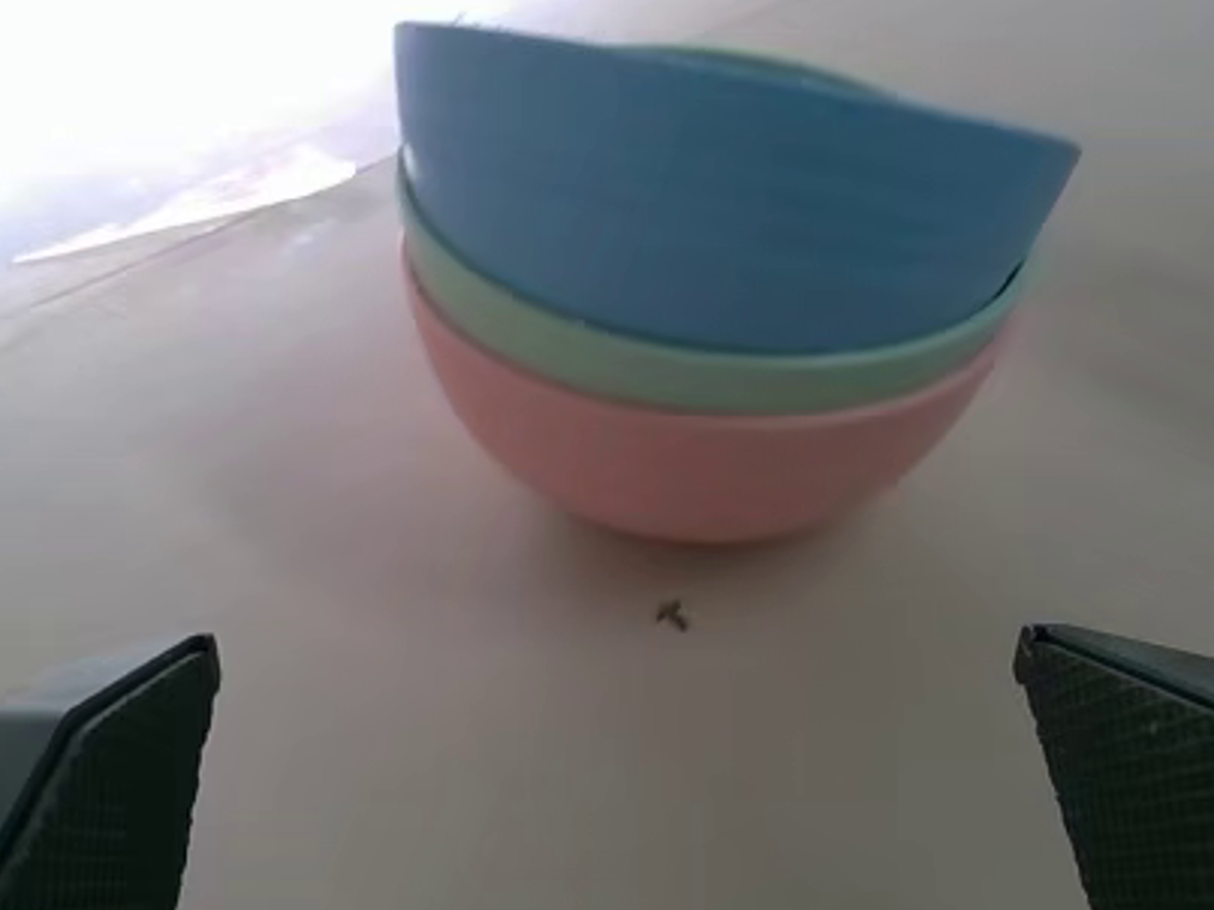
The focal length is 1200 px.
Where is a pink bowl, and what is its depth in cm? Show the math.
Pixel: (643, 471)
Opposite edges: (447, 397), (936, 444)
Size in pixels = √((936 - 447)² + (444 - 397)²) = 491 px
Physical size ≈ 9.5 cm
Depth = focal length × physical size / size in pixels = 1200 × 9.5 / 491 = 23.2 cm
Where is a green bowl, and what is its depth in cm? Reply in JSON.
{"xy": [594, 363], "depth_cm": 20.5}
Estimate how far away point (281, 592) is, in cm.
25.4
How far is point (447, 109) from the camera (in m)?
0.195
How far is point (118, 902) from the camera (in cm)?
7.8
